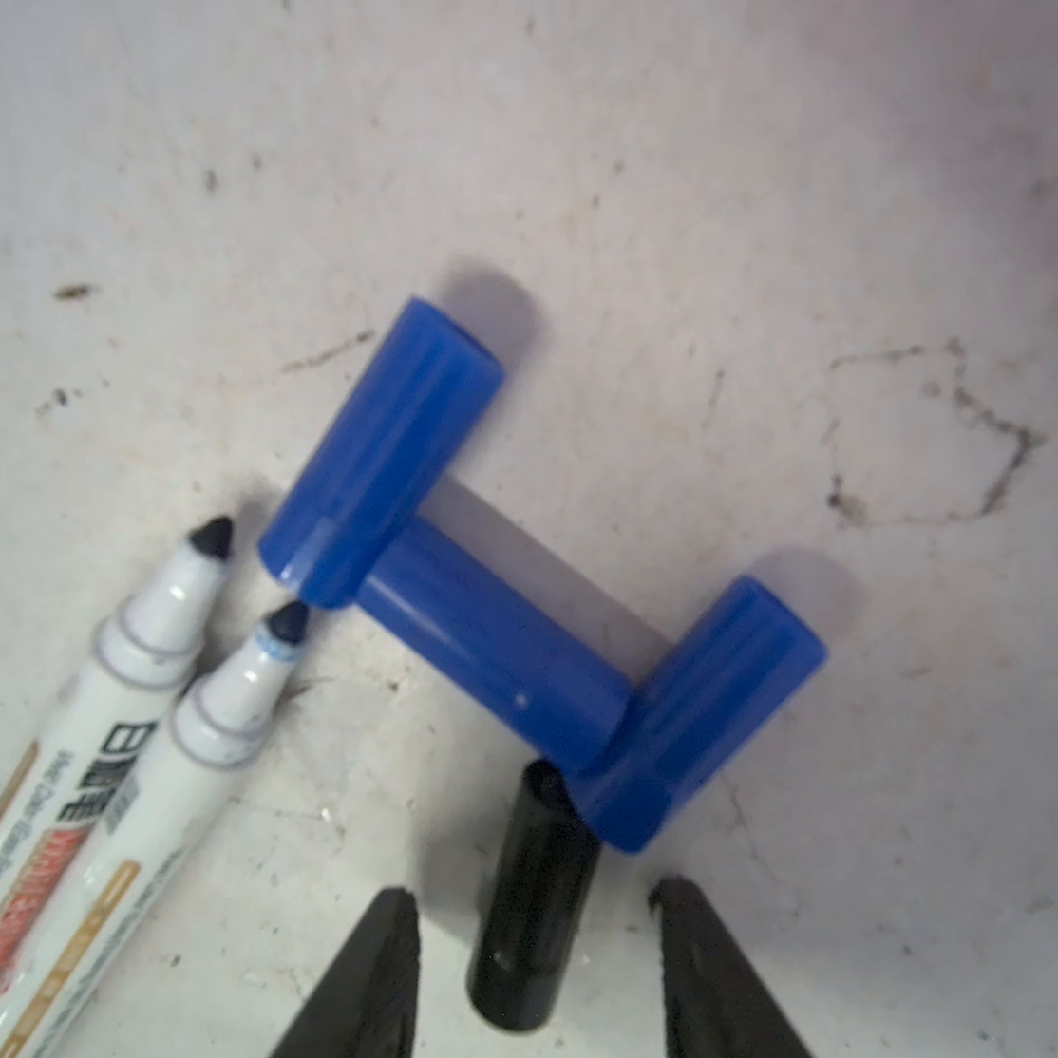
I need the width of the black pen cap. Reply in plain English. The black pen cap is roughly 1.3 cm across.
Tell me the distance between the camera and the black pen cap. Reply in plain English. The range from the camera to the black pen cap is 8.7 cm.
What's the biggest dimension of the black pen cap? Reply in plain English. The estimated length of the black pen cap is 3.5 cm.
